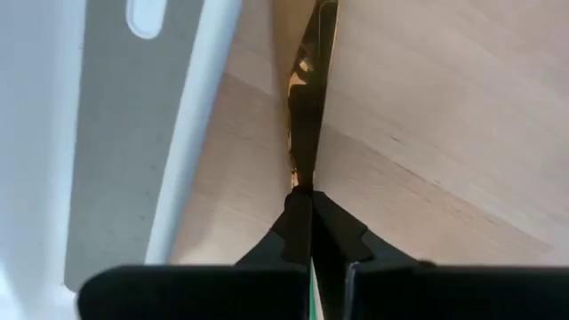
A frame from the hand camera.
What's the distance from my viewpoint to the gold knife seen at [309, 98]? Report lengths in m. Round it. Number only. 0.10
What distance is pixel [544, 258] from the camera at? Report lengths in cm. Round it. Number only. 13
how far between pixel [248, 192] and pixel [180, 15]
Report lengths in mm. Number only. 67
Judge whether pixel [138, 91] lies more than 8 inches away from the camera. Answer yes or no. no
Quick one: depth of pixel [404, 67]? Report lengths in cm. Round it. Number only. 10
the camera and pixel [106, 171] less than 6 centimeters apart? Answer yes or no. no
